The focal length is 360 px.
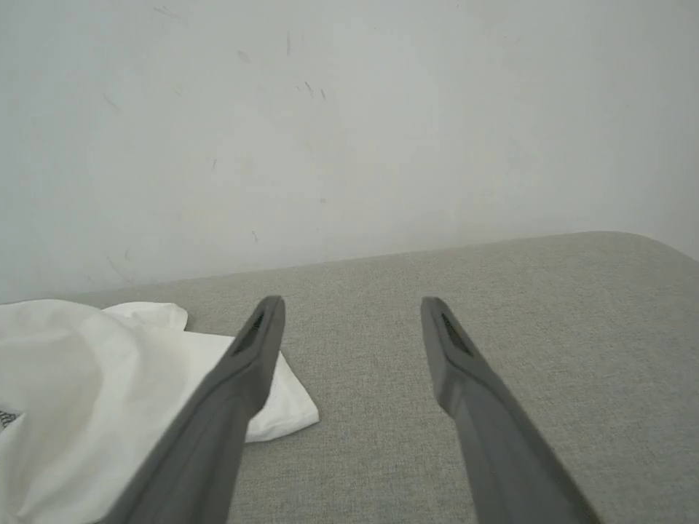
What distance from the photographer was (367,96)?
49.3 cm

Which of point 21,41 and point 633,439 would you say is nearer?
point 633,439

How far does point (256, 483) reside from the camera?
0.209m

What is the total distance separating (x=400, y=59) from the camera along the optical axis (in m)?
0.471

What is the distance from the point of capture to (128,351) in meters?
0.260

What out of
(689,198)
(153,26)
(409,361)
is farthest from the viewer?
(689,198)

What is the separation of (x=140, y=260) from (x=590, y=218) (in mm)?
770

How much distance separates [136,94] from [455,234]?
0.519 m

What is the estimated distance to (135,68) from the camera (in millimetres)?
473

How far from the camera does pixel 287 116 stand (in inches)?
19.90

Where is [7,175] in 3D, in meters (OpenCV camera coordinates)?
(-0.532, -0.134, 0.546)

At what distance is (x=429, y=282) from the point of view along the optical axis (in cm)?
38.3

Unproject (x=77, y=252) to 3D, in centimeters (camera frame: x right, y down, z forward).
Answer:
(-46.8, -1.7, 61.6)

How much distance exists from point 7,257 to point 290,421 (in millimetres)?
692

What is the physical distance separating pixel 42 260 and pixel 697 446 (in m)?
0.863

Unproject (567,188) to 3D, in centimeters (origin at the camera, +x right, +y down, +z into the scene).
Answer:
(35.0, -11.7, 56.5)

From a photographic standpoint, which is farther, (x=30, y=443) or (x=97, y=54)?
(x=97, y=54)

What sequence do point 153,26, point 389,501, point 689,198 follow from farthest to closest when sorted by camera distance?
point 689,198 > point 153,26 > point 389,501

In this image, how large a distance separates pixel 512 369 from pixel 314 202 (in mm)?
397

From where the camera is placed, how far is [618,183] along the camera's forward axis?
561mm

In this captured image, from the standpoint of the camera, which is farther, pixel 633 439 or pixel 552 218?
pixel 552 218

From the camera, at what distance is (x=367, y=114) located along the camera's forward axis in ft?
1.661

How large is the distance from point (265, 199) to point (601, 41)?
1.709 feet
